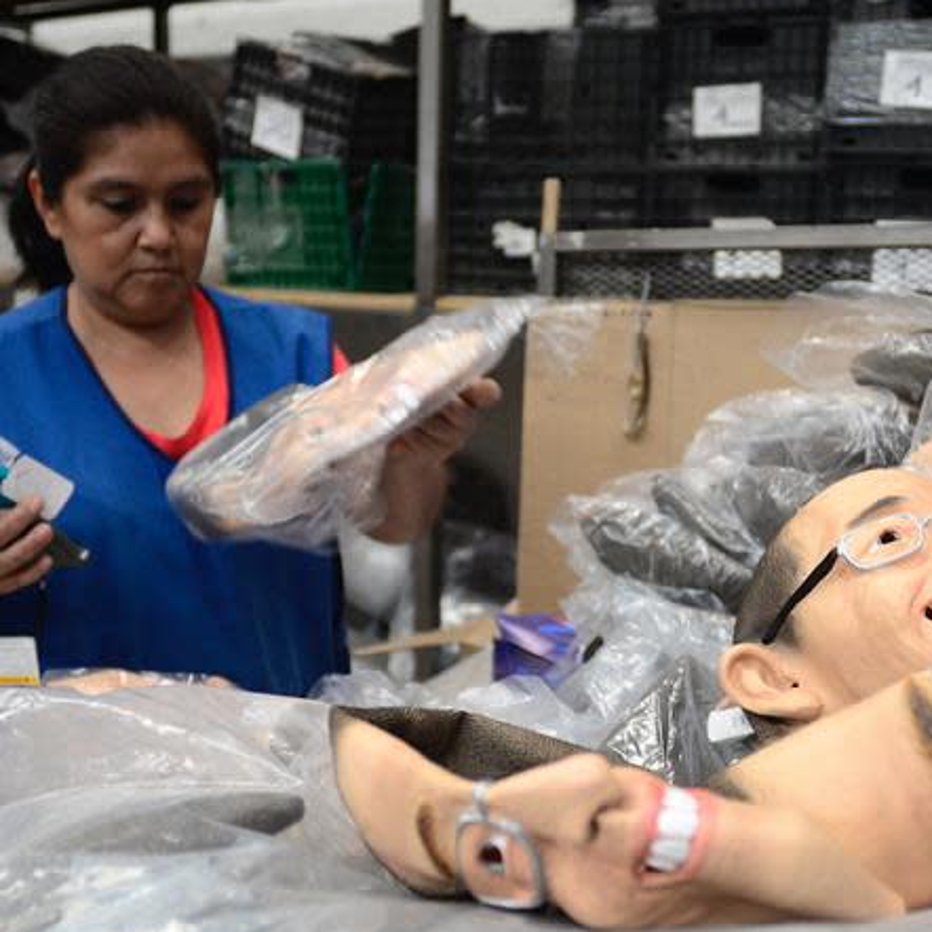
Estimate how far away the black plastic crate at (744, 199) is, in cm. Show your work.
Endpoints: (648, 196), (821, 196)
Actual size ≈ 34.7 cm
Size in pixels = 821 - 648 = 173 px
Focal length ≈ 1140 px
Distance = focal length × actual size / size in pixels = 1140 × 34.7 / 173 = 228.7 cm
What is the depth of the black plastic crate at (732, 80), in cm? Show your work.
Endpoints: (658, 88), (824, 88)
Actual size ≈ 32.2 cm
Size in pixels = 824 - 658 = 166 px
Distance = focal length × actual size / size in pixels = 1140 × 32.2 / 166 = 221.1 cm
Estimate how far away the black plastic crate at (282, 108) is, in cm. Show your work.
Endpoints: (224, 102), (355, 102)
Actual size ≈ 29.8 cm
Size in pixels = 355 - 224 = 131 px
Distance = focal length × actual size / size in pixels = 1140 × 29.8 / 131 = 259.3 cm
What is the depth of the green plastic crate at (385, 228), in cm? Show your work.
Endpoints: (385, 163), (385, 293)
Actual size ≈ 30.1 cm
Size in pixels = 293 - 163 = 130 px
Distance = focal length × actual size / size in pixels = 1140 × 30.1 / 130 = 264.0 cm
